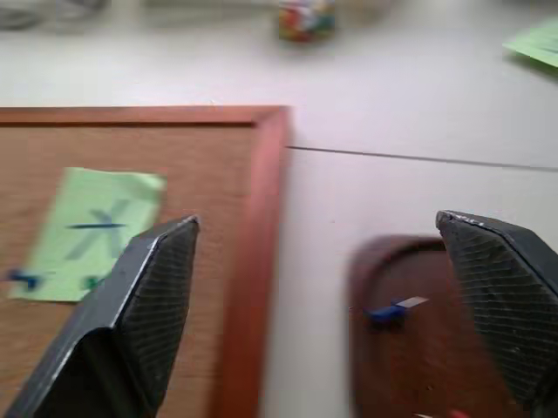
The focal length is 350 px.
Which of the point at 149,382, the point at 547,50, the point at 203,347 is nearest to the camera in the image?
the point at 149,382

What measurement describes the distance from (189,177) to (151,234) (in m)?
0.122

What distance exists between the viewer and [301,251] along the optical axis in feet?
0.537

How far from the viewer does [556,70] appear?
0.714 feet

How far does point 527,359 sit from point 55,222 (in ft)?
0.672

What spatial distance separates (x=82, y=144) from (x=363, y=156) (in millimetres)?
178

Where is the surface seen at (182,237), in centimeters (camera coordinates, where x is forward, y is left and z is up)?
(9.0, 2.4, -0.7)

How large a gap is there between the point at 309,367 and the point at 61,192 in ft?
0.546

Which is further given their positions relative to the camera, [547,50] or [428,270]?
[547,50]

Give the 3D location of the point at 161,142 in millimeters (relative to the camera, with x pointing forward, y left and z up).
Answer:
(218, 72, 42)

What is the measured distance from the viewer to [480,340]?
0.262ft

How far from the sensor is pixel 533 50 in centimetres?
22.0

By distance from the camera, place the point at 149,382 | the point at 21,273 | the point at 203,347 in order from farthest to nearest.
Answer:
the point at 21,273 → the point at 203,347 → the point at 149,382

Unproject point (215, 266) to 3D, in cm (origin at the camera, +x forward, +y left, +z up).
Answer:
(15.9, 2.7, -2.7)

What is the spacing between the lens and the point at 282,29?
265 mm

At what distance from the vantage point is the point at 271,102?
0.228 metres

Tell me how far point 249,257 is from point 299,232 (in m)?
0.028

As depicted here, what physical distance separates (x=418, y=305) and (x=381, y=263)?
0.024 meters

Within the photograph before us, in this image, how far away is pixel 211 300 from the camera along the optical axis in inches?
5.87

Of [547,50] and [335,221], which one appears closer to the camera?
[335,221]

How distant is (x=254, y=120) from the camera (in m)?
0.219

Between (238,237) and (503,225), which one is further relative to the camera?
(238,237)

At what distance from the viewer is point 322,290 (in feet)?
0.496
